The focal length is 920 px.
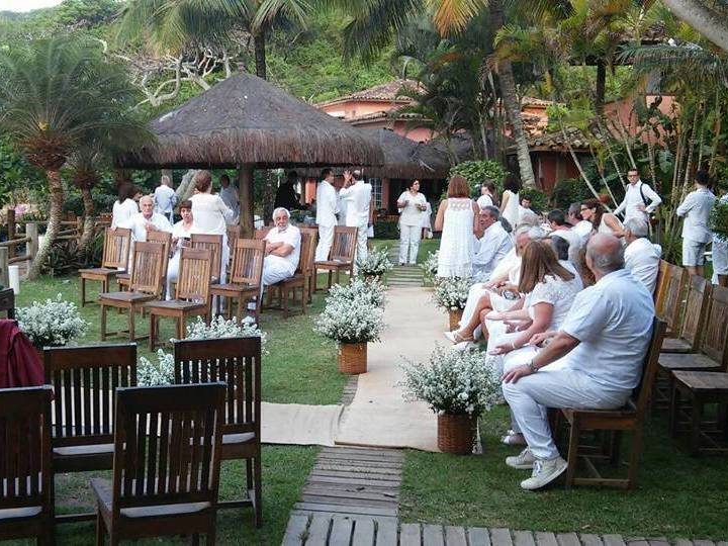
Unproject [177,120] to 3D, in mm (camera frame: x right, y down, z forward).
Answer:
(-3171, -2587, 15591)

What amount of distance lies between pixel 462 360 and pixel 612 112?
16847 mm

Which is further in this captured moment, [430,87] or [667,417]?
[430,87]

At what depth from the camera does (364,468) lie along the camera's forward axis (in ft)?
19.8

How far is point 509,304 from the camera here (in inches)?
329

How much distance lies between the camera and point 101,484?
4.24 meters

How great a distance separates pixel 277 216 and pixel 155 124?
494 centimetres

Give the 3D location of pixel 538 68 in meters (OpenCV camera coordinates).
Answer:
(5.05, -5.93, 26.45)

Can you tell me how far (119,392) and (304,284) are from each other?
28.5 ft

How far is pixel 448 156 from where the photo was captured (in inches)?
1191

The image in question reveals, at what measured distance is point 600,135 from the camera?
22.7 metres

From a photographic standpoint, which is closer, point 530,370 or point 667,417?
point 530,370

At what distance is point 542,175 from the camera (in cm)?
2925

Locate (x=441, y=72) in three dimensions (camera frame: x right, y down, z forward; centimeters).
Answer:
(236, -611, 2784)

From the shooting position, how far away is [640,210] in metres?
15.2

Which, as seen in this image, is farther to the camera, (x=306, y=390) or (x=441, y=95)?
(x=441, y=95)

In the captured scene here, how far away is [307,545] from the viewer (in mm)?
4722

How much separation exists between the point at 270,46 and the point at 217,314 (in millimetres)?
21984

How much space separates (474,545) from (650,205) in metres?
12.5

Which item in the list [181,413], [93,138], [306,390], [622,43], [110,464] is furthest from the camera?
[622,43]

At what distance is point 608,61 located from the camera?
19.6 m

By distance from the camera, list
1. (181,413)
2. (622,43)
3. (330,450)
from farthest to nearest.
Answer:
(622,43) > (330,450) > (181,413)

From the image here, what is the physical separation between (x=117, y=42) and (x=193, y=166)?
36.5ft
